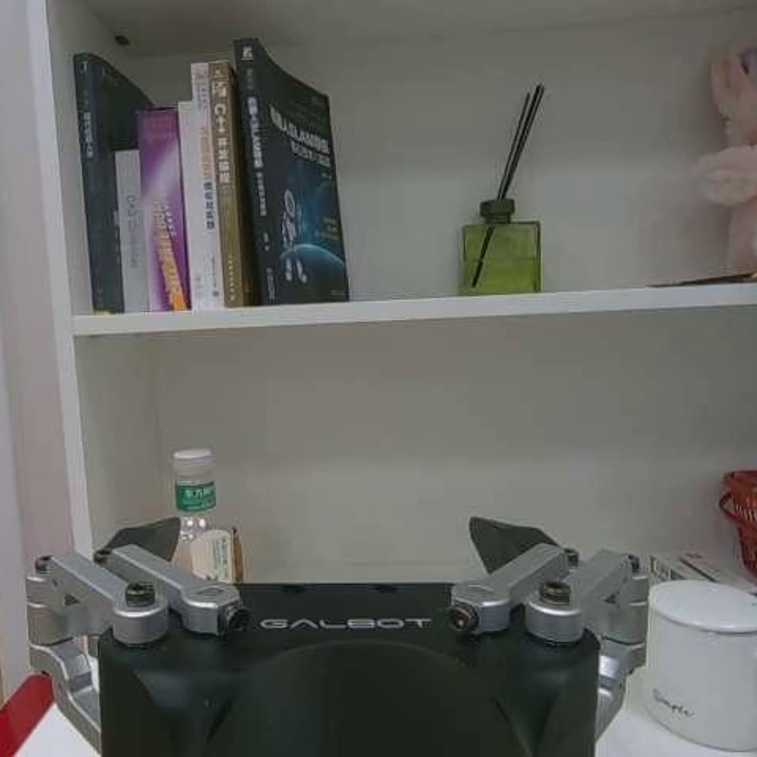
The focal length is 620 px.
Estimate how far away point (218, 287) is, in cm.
61.8
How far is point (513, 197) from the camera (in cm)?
77.2
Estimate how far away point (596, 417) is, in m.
0.79
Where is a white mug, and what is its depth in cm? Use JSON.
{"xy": [713, 666], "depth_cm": 45.5}
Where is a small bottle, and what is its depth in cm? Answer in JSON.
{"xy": [503, 267], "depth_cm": 74.9}
